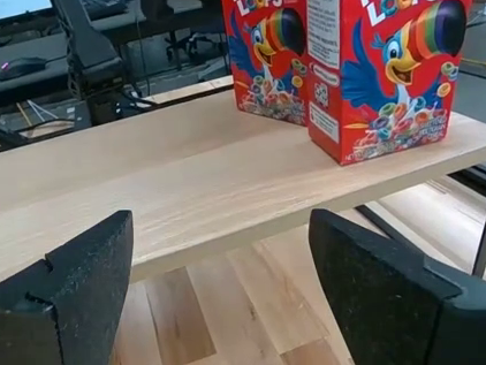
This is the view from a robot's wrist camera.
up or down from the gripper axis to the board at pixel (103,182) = down
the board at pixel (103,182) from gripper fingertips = 169 mm
